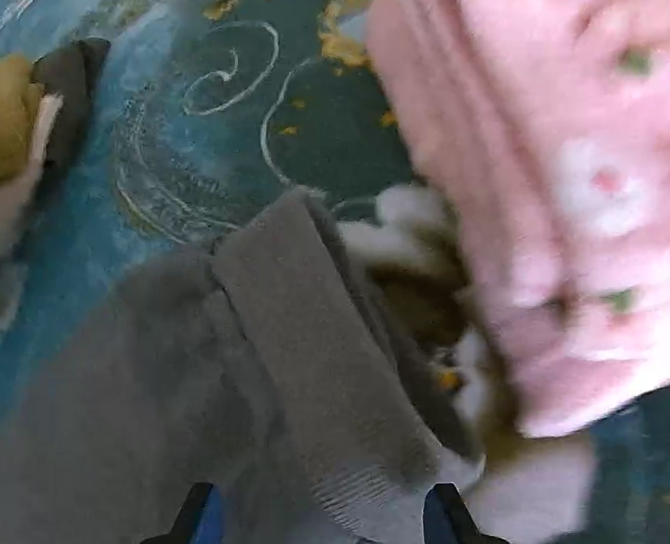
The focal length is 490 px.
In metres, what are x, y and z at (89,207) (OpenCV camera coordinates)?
(-0.171, -0.052, 0.315)

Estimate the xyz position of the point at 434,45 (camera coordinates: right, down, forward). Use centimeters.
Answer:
(3.4, -8.0, 15.4)

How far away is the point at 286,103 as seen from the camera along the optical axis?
10.41 inches

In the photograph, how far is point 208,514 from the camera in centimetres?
9.3

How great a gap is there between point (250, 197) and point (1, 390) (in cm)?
26.0

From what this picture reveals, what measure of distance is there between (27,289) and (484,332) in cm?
33.0

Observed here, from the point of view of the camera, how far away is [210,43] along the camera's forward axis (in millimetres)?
315

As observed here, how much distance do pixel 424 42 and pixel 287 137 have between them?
0.369 feet

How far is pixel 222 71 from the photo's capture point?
298 millimetres

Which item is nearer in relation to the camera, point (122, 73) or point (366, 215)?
point (366, 215)

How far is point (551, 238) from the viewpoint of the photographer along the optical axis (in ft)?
0.365

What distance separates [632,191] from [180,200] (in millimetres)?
235

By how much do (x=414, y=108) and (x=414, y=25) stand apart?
0.109 ft

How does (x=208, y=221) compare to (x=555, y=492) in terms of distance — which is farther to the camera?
(x=208, y=221)

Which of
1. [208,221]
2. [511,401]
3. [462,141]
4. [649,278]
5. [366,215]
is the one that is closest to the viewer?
[649,278]

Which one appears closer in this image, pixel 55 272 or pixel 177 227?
pixel 177 227

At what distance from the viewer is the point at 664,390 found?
5.86 inches

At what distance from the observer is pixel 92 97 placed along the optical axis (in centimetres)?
36.2

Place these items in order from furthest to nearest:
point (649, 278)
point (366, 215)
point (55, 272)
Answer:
point (55, 272), point (366, 215), point (649, 278)

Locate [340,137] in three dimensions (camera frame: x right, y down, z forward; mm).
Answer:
(3, -68, 241)

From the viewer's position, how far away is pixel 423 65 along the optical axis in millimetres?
175

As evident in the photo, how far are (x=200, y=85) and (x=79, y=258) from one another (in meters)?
0.142

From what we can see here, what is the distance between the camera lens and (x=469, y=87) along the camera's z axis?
139 millimetres
